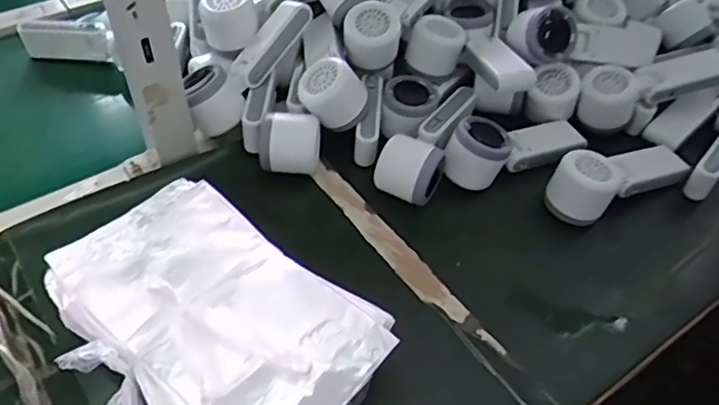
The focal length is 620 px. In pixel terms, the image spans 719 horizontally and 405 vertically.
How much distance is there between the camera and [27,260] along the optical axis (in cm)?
52.7

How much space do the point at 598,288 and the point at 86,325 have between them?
44.0cm

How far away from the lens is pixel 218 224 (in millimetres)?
505

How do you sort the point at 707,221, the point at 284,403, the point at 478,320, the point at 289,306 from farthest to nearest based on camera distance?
the point at 707,221 > the point at 478,320 > the point at 289,306 > the point at 284,403

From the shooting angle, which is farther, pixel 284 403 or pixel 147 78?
pixel 147 78

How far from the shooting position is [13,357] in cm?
47.6

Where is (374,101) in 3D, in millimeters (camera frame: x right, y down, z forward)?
(16, -106, 647)

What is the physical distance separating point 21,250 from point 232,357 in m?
0.235

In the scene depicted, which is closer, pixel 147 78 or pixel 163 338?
pixel 163 338

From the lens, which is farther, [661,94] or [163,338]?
[661,94]

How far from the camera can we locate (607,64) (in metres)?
0.669

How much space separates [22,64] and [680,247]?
78.6 cm

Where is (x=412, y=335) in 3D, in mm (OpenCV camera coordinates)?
(45, 112, 521)

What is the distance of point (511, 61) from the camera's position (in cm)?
63.2

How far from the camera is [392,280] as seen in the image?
0.555 metres

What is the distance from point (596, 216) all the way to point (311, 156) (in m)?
0.280

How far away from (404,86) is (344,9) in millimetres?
103

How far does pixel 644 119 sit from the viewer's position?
2.250 feet

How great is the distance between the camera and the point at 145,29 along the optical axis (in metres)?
0.503

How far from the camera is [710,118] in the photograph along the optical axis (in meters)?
0.701

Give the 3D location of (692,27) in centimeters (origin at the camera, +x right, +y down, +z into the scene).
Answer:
(44.7, -23.5, 82.7)

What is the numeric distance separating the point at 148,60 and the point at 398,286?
29.2 cm

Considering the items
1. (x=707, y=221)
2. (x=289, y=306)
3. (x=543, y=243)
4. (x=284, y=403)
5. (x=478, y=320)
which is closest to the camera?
(x=284, y=403)
